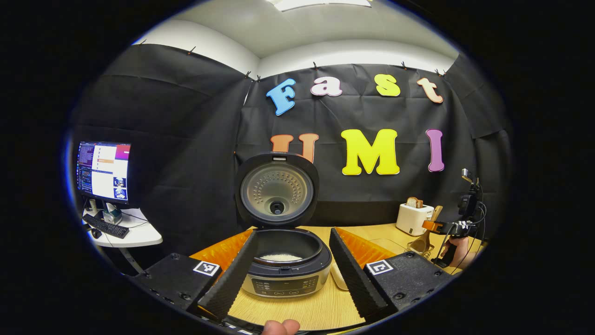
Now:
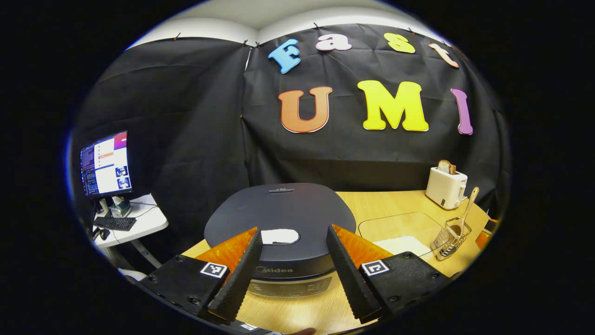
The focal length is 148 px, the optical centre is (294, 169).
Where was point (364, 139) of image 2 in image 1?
[342, 183]
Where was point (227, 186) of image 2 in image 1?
[214, 215]
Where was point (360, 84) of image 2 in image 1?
[343, 133]
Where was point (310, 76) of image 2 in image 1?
[301, 121]
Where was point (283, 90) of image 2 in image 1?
[275, 133]
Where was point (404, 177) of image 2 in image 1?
[376, 214]
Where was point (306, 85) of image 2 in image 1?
[296, 131]
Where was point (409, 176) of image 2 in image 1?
[380, 212]
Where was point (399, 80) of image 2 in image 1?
[378, 127]
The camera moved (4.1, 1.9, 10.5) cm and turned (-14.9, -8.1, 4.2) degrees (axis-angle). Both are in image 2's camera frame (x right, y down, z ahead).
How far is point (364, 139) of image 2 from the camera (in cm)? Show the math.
Match in image 1: (342, 183)
Lens distortion: too large to triangulate
Depth ≈ 61.4 cm
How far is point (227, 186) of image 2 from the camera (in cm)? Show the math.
Match in image 1: (214, 215)
Lens distortion: too large to triangulate
Depth ≈ 86.2 cm
